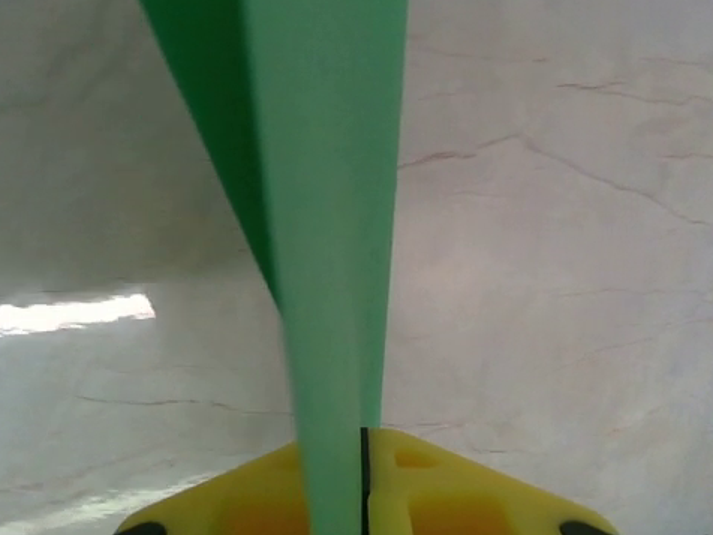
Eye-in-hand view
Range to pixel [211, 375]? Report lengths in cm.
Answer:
Close to 12.9 centimetres.
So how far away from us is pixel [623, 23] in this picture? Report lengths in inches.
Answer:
Pixel [623, 23] sits about 5.5 inches away.
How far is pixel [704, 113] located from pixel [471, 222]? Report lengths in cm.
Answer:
Approximately 8.3 centimetres.
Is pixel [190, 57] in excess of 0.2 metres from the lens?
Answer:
No.
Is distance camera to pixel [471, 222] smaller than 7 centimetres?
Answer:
No.
